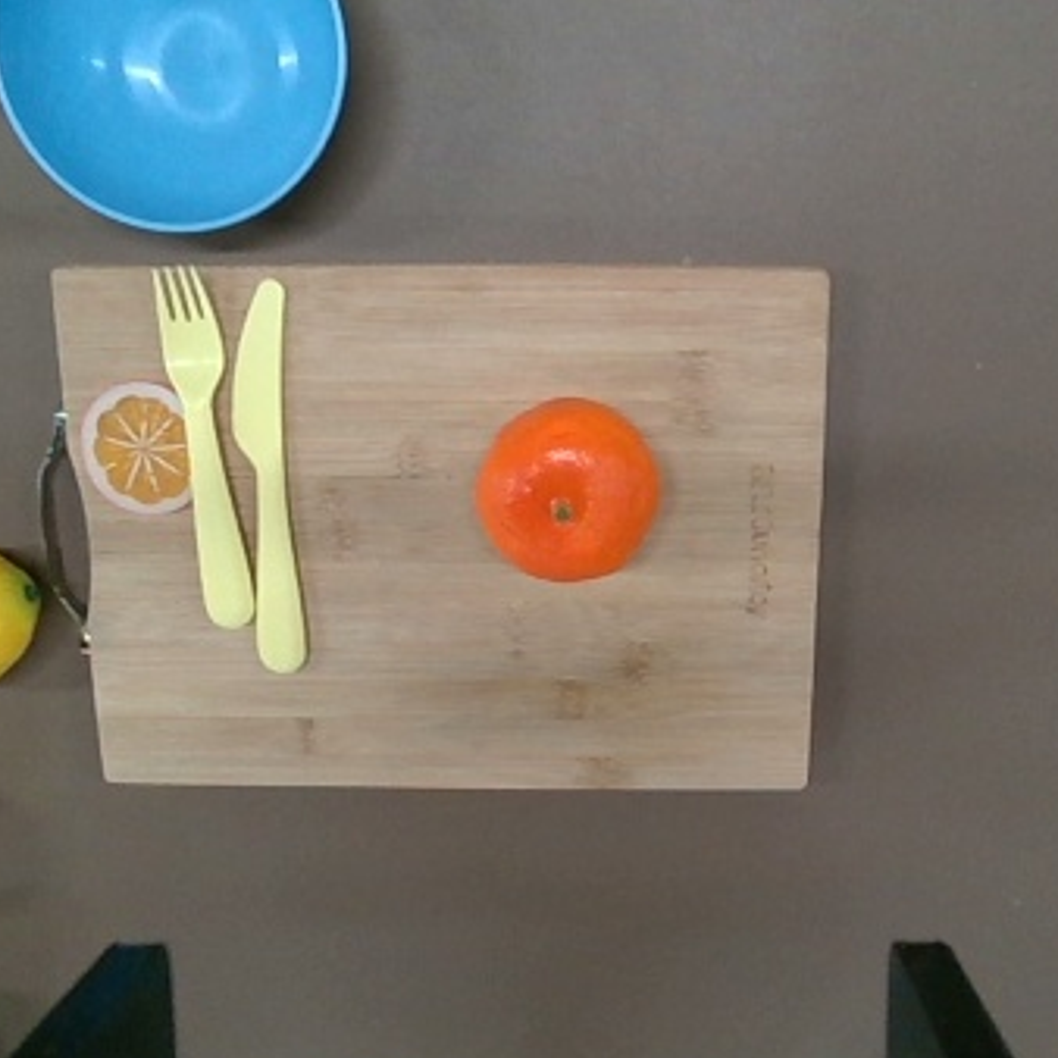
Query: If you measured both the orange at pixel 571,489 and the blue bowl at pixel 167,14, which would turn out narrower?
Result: The orange
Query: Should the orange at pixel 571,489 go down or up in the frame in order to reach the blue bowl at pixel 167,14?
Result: Up
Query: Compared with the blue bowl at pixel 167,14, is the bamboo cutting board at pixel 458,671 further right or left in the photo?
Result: Right
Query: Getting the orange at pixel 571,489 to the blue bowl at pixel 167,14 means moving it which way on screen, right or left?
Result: Left
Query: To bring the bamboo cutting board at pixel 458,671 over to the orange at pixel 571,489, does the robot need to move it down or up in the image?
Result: Up
